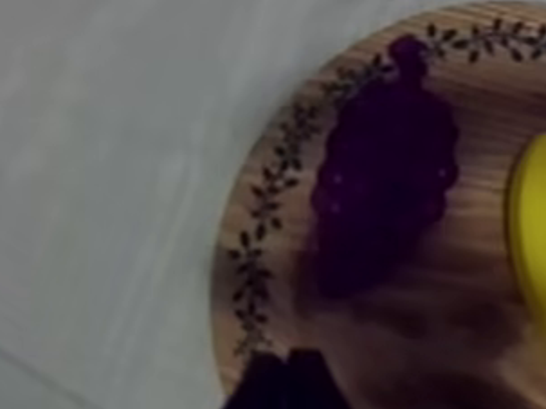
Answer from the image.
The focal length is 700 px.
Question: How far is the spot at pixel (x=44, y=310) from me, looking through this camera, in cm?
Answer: about 43.9 centimeters

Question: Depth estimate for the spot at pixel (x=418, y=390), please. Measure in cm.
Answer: about 35.0 centimeters

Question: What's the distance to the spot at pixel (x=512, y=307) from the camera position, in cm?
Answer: about 33.7 centimeters

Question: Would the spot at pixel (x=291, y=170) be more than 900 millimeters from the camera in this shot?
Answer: no

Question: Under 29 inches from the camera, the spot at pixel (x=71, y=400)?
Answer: yes

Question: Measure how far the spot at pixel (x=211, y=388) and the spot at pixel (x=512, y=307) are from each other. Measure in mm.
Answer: about 174 millimeters

